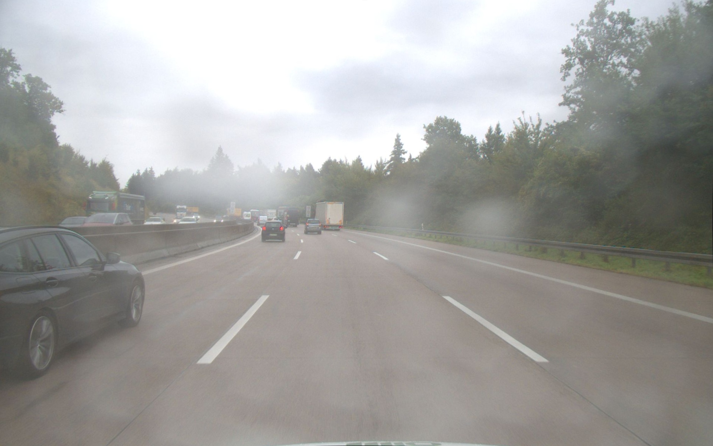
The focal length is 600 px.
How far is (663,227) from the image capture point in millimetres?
26377

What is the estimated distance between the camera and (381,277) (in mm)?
16477

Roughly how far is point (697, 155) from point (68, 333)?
24.0 meters

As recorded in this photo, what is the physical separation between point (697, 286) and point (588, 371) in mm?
10639

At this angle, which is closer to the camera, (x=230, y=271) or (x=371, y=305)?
(x=371, y=305)

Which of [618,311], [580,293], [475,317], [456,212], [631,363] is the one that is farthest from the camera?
[456,212]

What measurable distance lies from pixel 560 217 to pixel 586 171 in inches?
218

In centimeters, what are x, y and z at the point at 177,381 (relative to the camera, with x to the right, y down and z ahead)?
(-178, 149, 577)

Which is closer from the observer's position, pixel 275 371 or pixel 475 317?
pixel 275 371

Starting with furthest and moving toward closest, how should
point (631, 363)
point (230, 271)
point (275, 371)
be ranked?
point (230, 271) > point (631, 363) > point (275, 371)

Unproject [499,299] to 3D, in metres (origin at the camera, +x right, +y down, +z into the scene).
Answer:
(2.79, 1.54, 12.20)

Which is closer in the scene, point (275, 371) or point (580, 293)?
point (275, 371)

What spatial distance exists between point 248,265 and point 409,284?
752cm

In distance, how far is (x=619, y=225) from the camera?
96.3ft

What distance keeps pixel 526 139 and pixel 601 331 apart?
4498 centimetres

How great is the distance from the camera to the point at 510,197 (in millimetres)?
49607

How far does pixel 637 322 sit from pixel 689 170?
19086 mm

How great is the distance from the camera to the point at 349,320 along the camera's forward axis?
30.5 feet

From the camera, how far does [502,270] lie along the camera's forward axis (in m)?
19.5

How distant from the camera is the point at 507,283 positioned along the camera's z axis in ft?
50.3

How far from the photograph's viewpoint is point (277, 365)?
21.1 ft

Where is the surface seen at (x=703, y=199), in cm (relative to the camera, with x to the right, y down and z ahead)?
(1453, -79, 2550)

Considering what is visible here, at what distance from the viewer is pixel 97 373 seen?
6.02m
